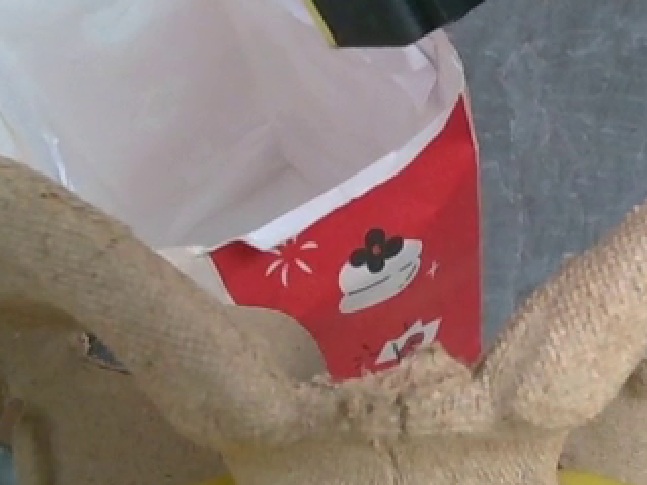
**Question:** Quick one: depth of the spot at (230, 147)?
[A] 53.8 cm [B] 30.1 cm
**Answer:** [A] 53.8 cm

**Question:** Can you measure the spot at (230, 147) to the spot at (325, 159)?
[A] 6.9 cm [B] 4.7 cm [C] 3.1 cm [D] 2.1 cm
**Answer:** [A] 6.9 cm

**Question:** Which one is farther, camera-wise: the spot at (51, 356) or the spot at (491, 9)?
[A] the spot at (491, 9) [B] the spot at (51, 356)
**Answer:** [A] the spot at (491, 9)

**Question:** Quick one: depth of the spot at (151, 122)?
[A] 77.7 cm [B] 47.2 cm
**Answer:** [B] 47.2 cm

